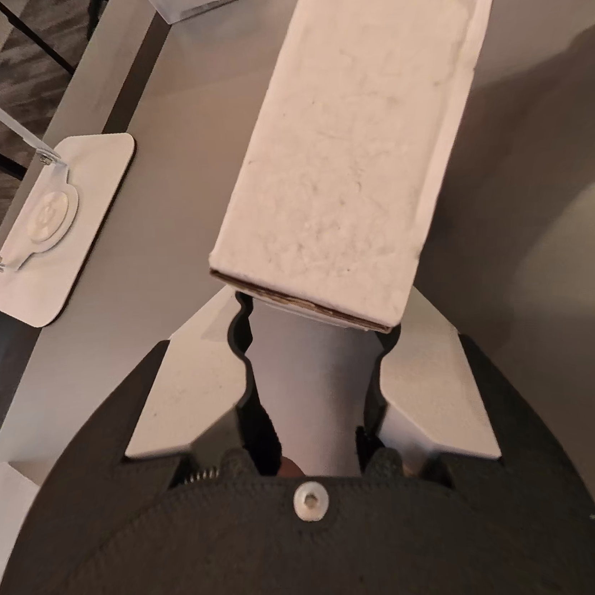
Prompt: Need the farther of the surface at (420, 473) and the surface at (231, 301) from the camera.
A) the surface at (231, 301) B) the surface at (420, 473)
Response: A)

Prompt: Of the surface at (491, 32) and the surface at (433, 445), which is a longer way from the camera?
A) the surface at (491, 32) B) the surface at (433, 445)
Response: A)

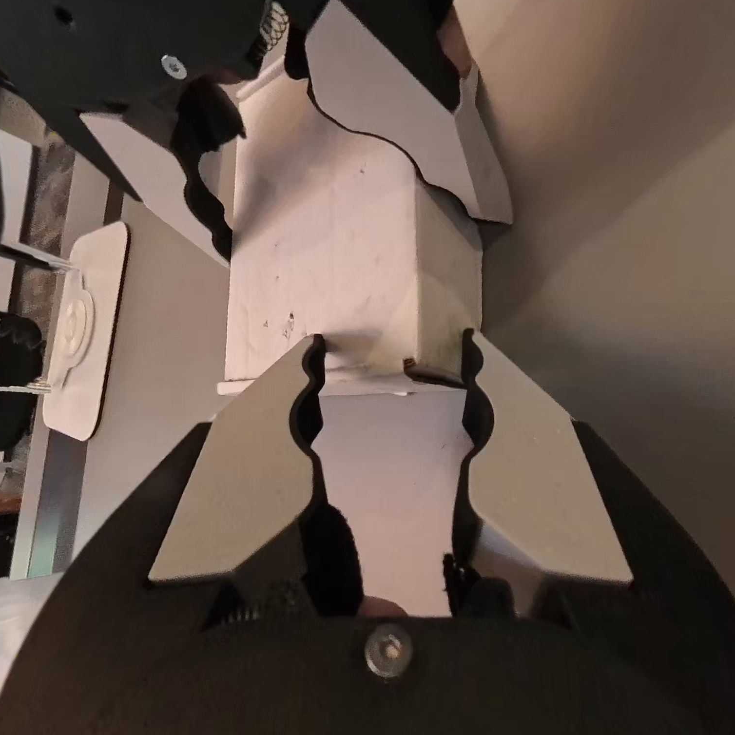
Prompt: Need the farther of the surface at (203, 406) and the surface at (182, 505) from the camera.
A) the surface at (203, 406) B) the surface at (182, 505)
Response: A)

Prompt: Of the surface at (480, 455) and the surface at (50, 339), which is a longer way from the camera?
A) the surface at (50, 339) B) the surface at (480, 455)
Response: A)

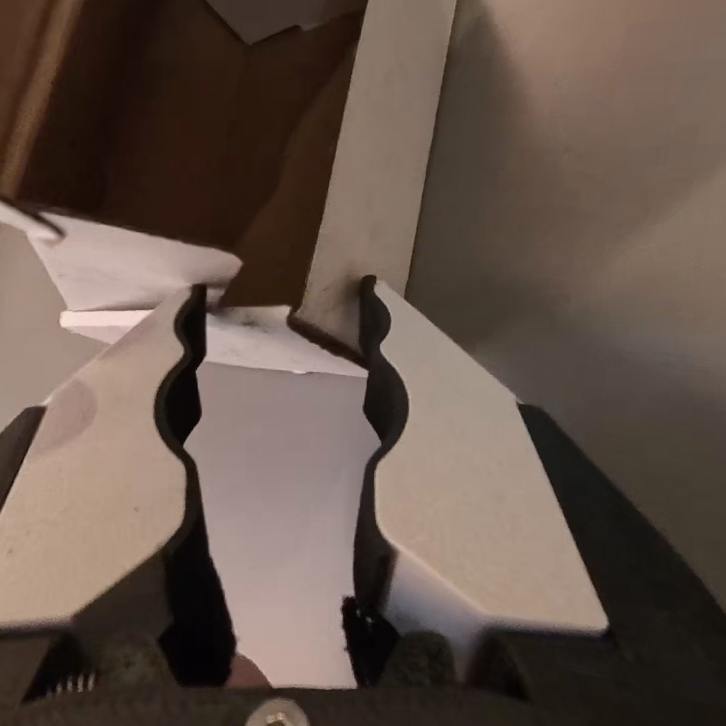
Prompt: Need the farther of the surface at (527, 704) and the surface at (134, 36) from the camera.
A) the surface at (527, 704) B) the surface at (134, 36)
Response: B)

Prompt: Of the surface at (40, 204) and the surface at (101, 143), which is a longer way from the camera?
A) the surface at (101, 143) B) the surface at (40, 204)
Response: A)

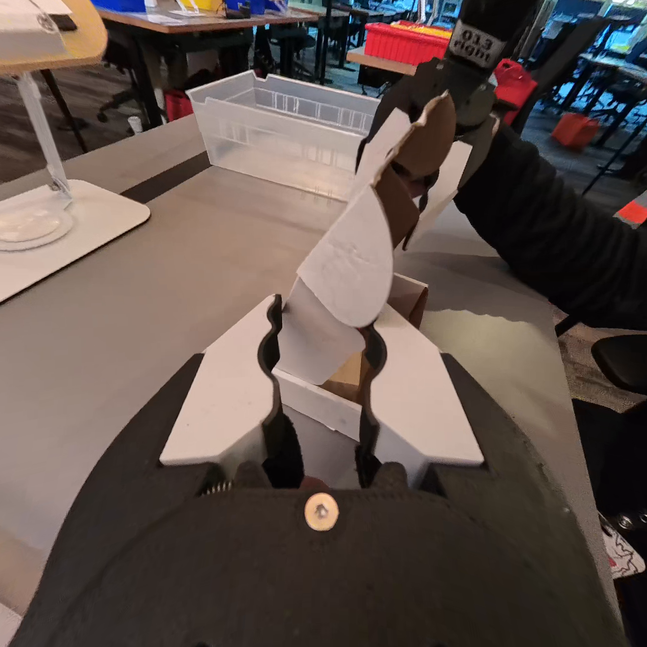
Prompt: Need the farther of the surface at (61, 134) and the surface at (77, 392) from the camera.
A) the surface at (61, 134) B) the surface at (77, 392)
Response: A)

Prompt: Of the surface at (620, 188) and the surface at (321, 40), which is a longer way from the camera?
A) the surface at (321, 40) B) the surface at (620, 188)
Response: A)

